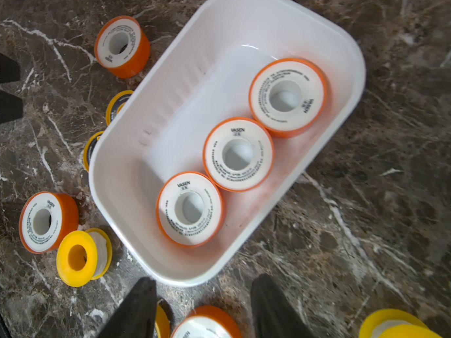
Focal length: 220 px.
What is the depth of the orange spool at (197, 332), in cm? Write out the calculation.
Real span ≈ 6.6 cm
Edge pixels: (172, 332), (240, 332)
Span in the image = 240 - 172 = 68 px
Distance = focal length * real span / span in the image = 220 * 6.6 / 68 = 21.4 cm
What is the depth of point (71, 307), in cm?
27.4
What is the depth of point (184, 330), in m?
0.209
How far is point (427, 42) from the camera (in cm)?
21.4
